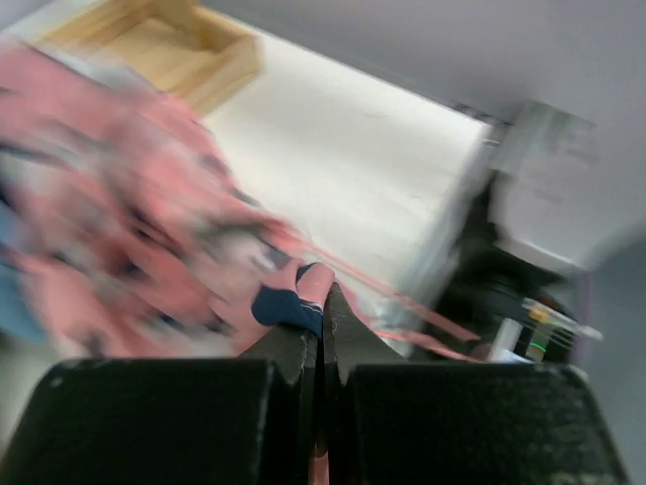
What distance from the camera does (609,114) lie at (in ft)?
1.557

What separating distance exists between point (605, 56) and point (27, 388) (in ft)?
2.222

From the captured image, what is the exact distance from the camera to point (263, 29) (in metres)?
0.598

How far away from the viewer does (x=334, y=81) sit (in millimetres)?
542

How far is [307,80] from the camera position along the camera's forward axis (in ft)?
1.779

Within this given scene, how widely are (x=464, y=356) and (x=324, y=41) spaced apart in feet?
1.617

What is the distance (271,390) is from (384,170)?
449 mm

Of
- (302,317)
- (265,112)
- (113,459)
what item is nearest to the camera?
(113,459)

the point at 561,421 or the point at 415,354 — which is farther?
the point at 415,354

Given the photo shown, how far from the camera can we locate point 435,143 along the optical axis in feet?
1.608

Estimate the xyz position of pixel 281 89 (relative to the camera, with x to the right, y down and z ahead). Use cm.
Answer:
(-6.1, -20.6, 53.3)

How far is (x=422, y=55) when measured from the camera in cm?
55.3

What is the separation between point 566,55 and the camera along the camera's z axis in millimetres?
455

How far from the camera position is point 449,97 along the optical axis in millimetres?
560

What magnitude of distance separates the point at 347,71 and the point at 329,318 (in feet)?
1.708

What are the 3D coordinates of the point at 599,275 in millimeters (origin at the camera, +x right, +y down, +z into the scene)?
(286, 37, 403)
